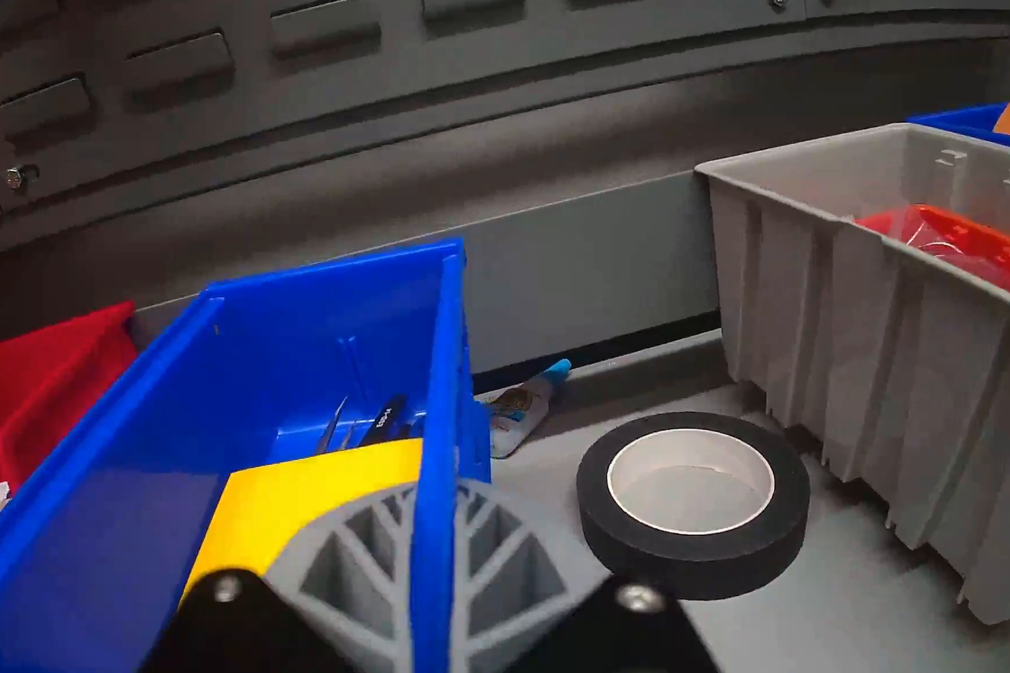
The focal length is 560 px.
What gripper opening do I need for the grey duct tape roll at pixel 694,502 (mm)? Leave out the unit.
Answer:
104
What's the distance from my viewpoint to the grey duct tape roll at pixel 694,502 (mm)? Leave out the unit.
Answer:
281
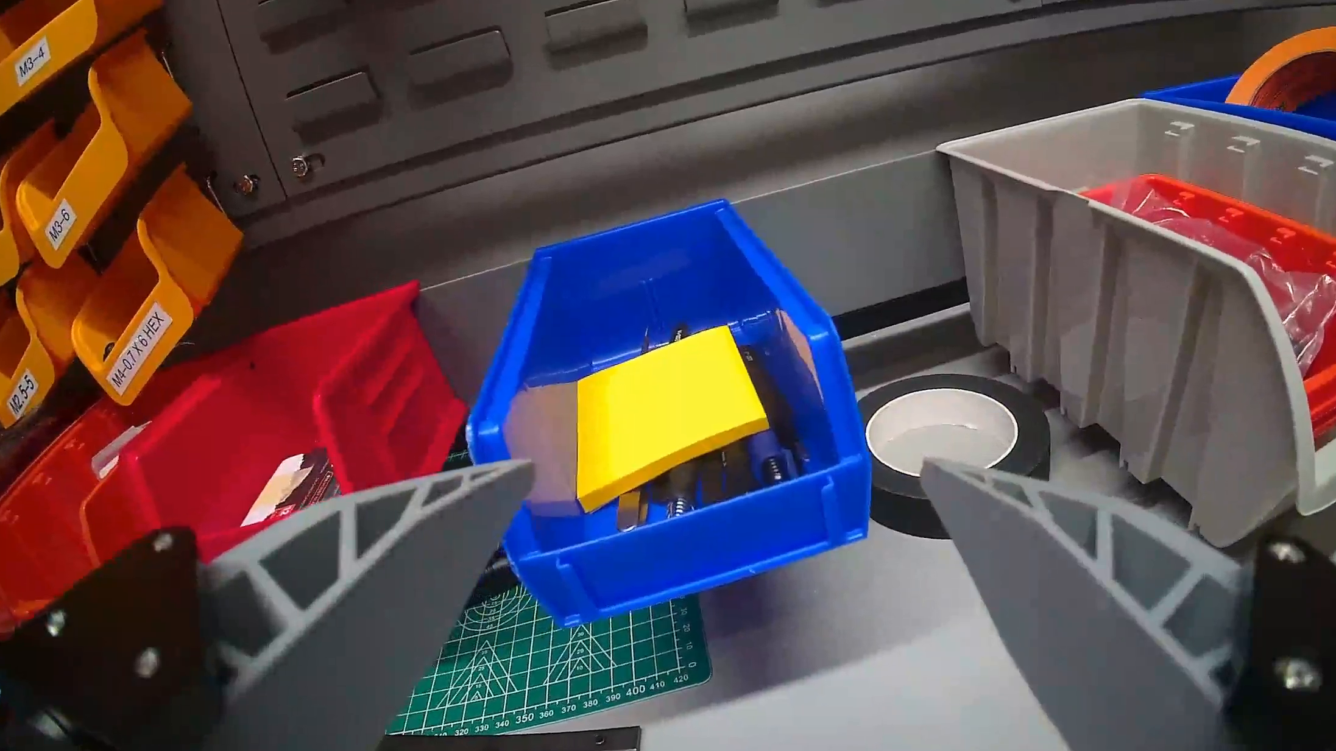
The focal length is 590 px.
What gripper opening do I need for the blue bin at pixel 599,295 (mm)? Leave out the unit.
Answer:
104
What's the distance from my viewpoint to the blue bin at pixel 599,295 (mm)? Leave out the unit.
Answer:
311
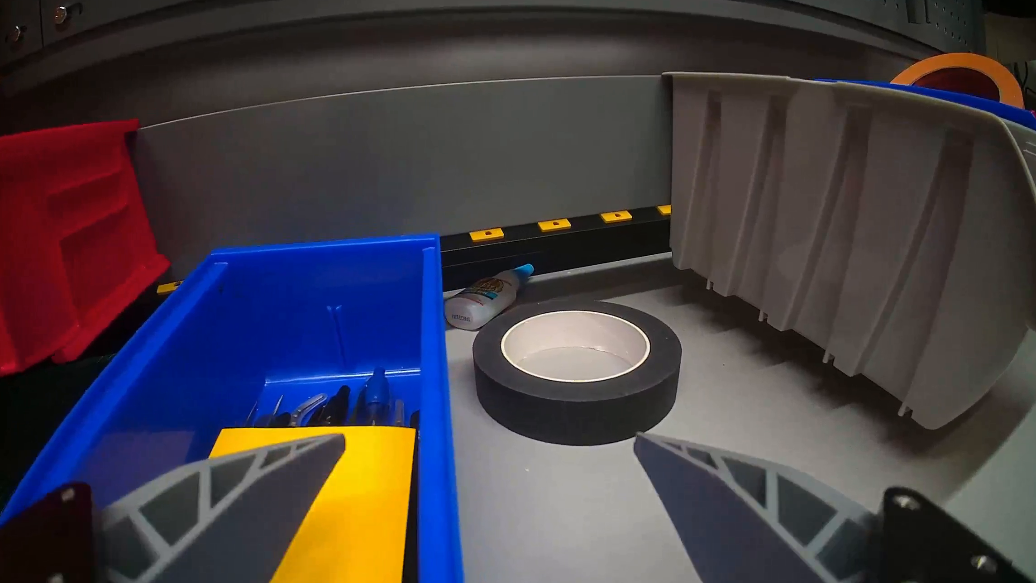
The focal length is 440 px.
What's the distance from my viewpoint to the blue bin at pixel 293,321 (mm)? Leave out the unit.
Answer:
206
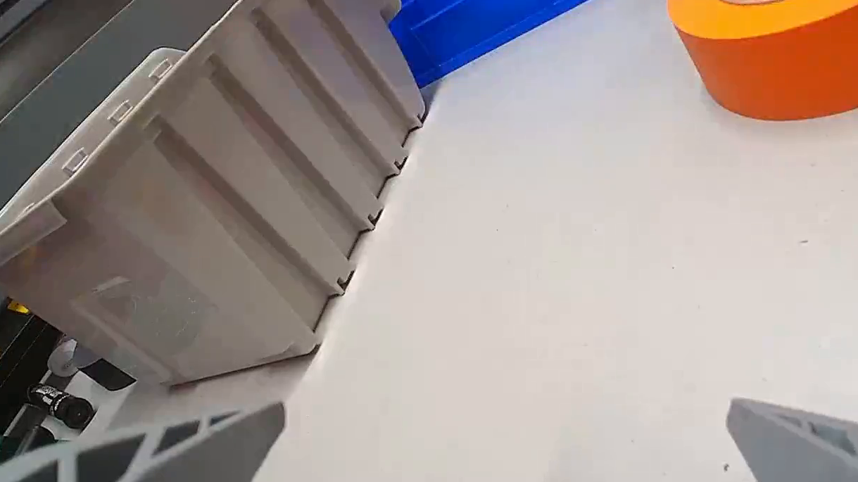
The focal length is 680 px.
What's the distance from my viewpoint to the large beige ribbed tool box at pixel 187,231 (mm)? Leave out the unit.
Answer:
263
